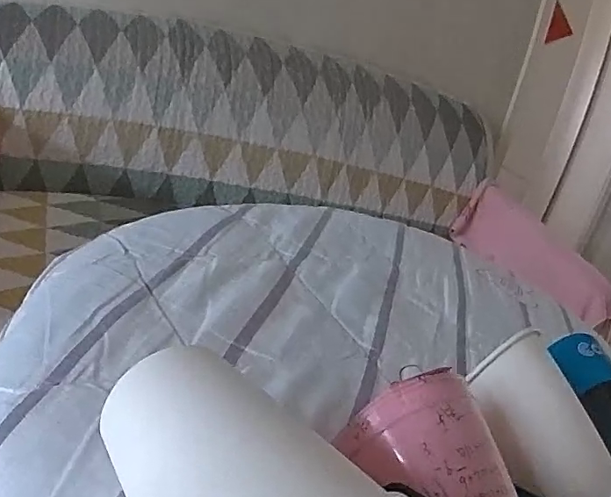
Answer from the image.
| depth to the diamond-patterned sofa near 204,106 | 49.0 inches. |
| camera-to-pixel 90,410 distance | 7.5 inches. |
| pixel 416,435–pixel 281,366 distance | 4.1 inches. |
